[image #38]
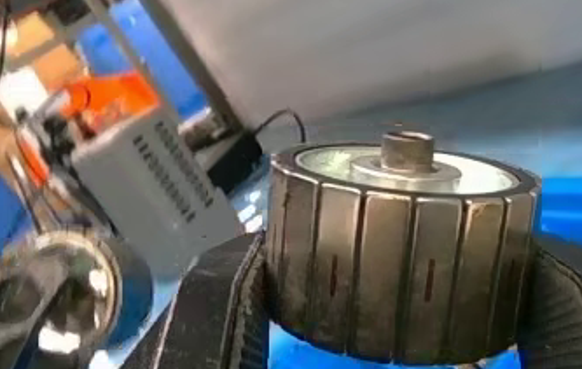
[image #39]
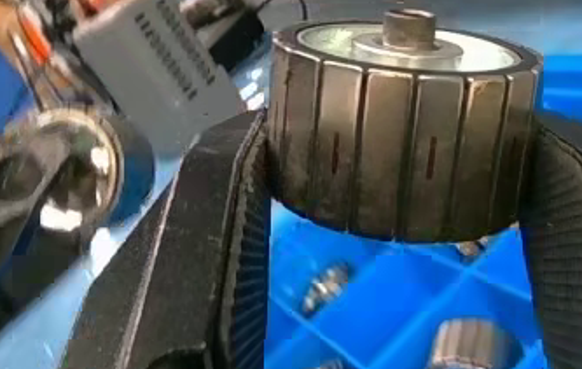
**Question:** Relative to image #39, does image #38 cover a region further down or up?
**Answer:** up

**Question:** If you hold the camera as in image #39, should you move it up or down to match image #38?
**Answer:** up

